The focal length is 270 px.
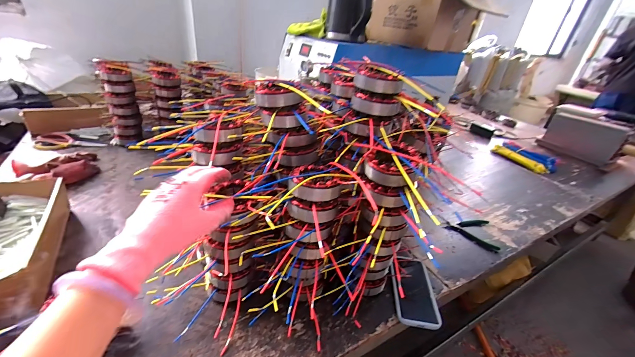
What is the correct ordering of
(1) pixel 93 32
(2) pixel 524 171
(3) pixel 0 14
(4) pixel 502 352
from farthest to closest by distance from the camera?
(1) pixel 93 32
(3) pixel 0 14
(2) pixel 524 171
(4) pixel 502 352

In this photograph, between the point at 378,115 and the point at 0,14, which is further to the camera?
the point at 0,14

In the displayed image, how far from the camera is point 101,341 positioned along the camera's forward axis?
0.208 m

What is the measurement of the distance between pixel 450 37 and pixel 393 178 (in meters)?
0.833

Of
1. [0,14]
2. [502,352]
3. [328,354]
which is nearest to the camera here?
[328,354]

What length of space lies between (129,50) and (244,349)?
202.8 cm

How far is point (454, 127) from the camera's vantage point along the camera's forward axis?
5.286 feet

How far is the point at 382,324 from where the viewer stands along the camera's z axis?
505mm

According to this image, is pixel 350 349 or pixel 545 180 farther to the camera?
pixel 545 180

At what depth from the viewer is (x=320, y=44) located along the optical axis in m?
0.931

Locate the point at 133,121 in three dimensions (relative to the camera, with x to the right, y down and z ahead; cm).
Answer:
(-65.9, -20.3, 96.8)

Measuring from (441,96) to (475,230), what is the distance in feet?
2.632

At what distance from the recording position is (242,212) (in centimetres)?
40.6

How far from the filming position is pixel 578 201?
0.969m

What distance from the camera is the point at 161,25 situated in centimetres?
178.8

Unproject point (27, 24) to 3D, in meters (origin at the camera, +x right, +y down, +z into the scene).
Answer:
(-1.453, -0.773, 1.353)

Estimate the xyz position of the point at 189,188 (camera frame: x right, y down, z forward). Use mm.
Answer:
(-139, 11, 295)

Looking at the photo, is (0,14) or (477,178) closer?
(477,178)

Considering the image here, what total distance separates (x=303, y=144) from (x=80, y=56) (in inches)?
72.56

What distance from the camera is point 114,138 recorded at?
975mm

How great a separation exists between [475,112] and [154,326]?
2.151 meters

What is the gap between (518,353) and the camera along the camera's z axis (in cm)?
99.9

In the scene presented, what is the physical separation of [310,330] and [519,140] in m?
1.642
